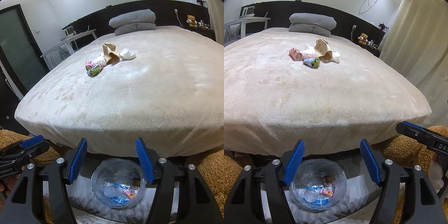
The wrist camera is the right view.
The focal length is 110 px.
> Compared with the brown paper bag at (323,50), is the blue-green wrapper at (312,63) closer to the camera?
Yes.
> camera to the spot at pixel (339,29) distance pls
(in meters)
1.597 meters.
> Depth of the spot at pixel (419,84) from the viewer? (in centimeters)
106.0 centimeters.
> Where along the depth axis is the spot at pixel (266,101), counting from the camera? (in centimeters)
17.2 centimeters.
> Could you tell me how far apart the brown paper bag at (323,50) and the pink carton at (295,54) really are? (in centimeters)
10.5 centimeters.
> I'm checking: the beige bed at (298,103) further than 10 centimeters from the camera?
Yes.
